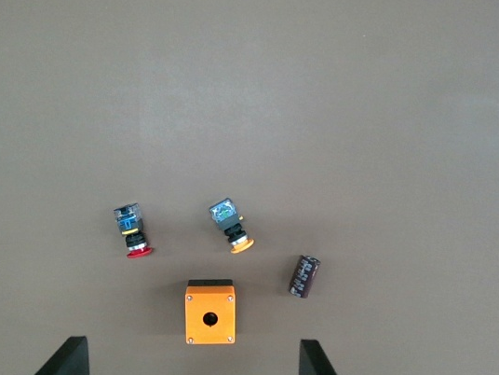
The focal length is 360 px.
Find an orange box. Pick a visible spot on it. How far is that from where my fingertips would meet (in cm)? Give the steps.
Where the fingertips would meet: at (197, 348), depth ≈ 16.4 cm
Orange box: at (209, 299), depth ≈ 52.1 cm
Ahead = object depth − fingertip depth = 52.1 − 16.4 = 35.7 cm
Right of the fingertips ≈ -0.5 cm
Down from the fingertips ≈ 6.0 cm
Straight-line distance = √(ahead² + right² + down²) = √(35.7² + (-0.5)² + 6.0²) = 36.2 cm
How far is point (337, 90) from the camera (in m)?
0.532
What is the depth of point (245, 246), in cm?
54.2
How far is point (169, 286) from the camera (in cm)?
57.8
